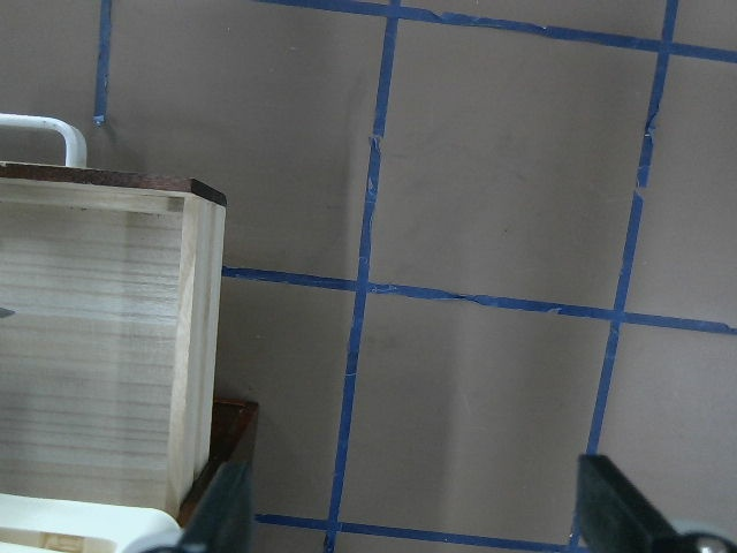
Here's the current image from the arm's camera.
distance from camera to the spot at <278, 349> (cm)?
Answer:
Close to 49.8cm.
Is the spot at <367, 311> nearer to the camera than the spot at <108, 455>, or the other way round?
Answer:
The spot at <108, 455> is the nearer one.
camera to the spot at <354, 434> distance pls
Answer in cm.
Answer:
51.0cm, roughly.
